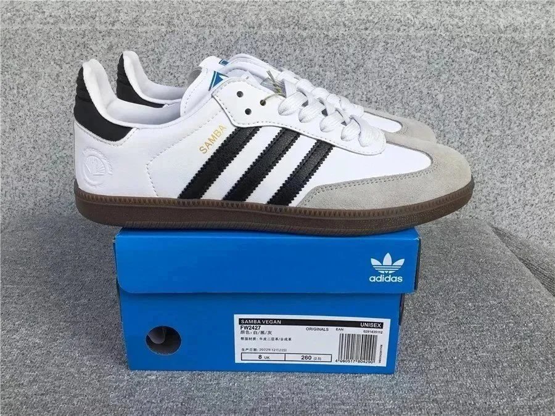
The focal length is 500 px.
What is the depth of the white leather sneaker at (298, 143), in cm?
34.8
